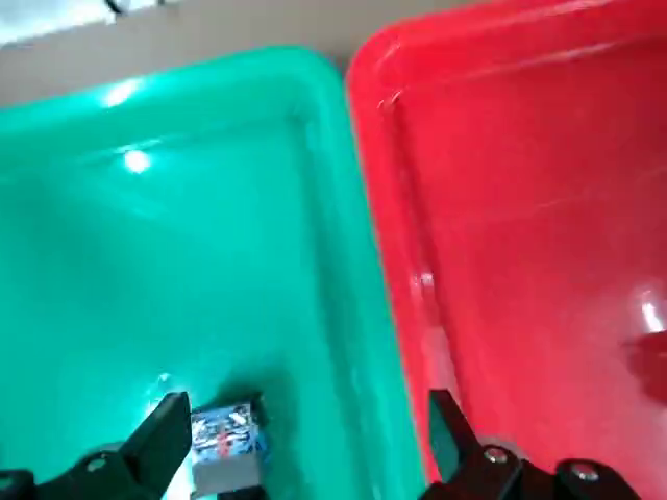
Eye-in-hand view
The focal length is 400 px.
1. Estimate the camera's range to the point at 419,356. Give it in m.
about 0.193 m
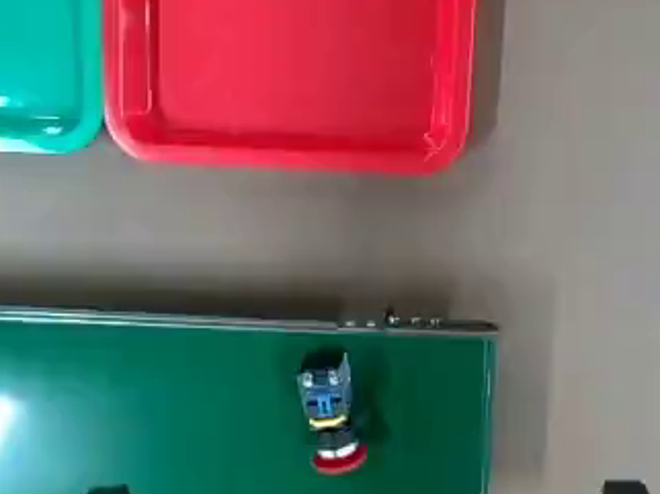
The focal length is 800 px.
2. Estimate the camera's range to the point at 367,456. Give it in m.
about 0.580 m
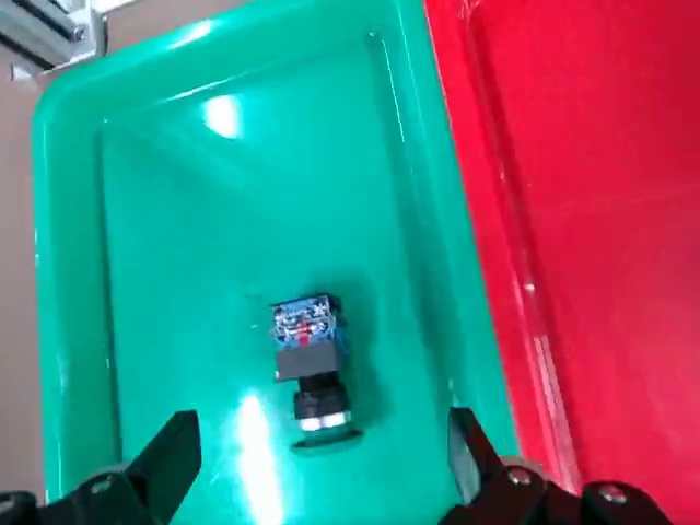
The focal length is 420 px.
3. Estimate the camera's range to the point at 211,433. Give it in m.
about 0.254 m
